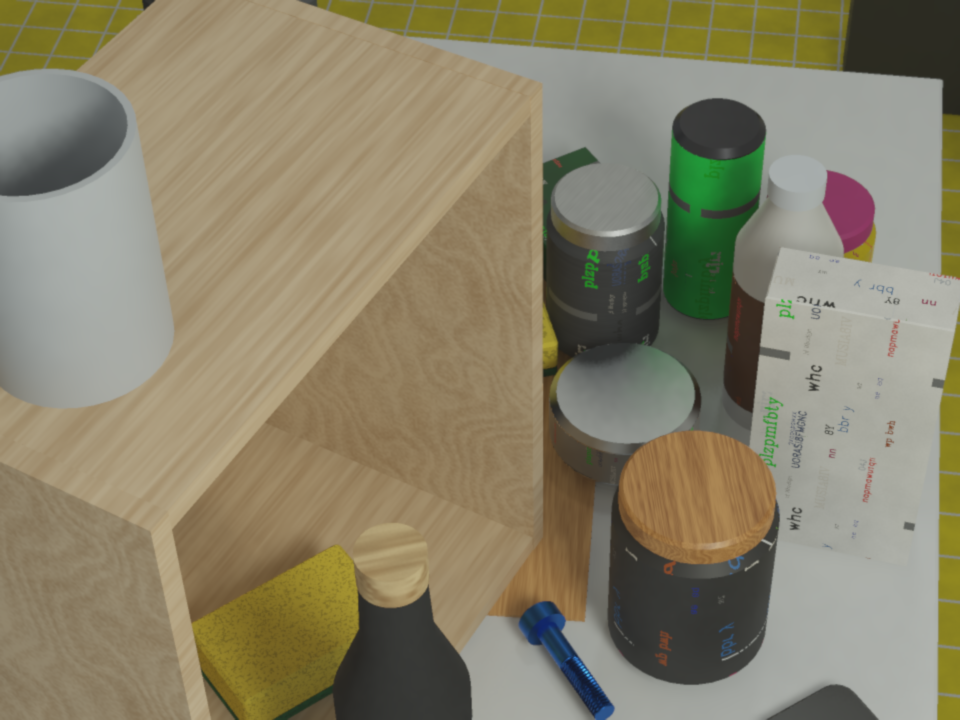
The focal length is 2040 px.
Measured in 3D, the distance from the bolt seen at (549, 634) to the spot at (174, 298) is 34 centimetres.
Between the spot at (174, 298) and the spot at (295, 427), the nearer to the camera turns out to be the spot at (174, 298).
The jar seen at (692, 557) appears at a camera distance of 97 centimetres.
The depth at the can seen at (618, 406) is 113 centimetres.
